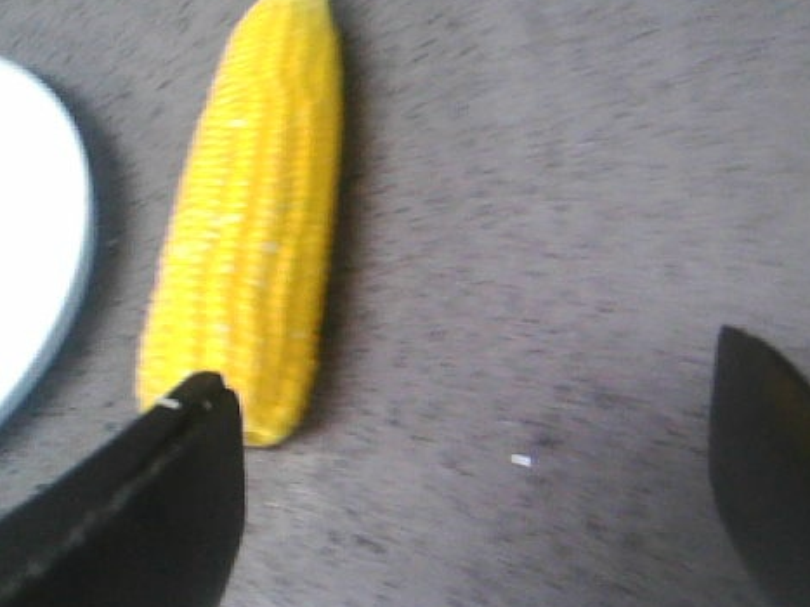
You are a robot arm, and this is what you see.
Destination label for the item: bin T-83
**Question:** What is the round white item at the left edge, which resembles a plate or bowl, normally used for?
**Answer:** Holding or serving food.

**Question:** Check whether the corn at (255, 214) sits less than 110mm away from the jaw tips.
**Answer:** nope

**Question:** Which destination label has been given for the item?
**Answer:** The item is to go to bin T-83.

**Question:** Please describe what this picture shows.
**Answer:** A yellow ear of corn lies on a mottled grey-brown surface beside the edge of a round white object, with two dark gripper fingers in the foreground.

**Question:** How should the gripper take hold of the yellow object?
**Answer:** Gently, across its narrow middle.

